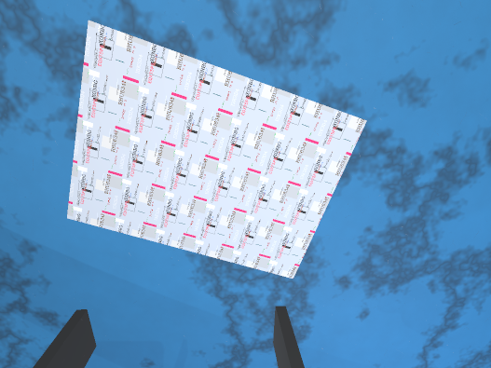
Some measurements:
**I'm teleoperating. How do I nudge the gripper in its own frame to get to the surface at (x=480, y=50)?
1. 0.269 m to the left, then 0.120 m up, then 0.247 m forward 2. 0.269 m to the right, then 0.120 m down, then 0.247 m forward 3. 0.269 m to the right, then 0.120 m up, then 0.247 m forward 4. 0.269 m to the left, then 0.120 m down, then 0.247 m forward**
3. 0.269 m to the right, then 0.120 m up, then 0.247 m forward

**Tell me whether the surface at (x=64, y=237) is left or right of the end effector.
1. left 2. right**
1. left

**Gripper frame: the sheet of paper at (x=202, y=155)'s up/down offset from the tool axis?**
0.018 m up.

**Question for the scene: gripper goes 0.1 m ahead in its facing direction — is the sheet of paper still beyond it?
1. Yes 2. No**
1. Yes

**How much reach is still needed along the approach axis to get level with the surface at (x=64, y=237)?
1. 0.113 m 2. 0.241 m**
2. 0.241 m

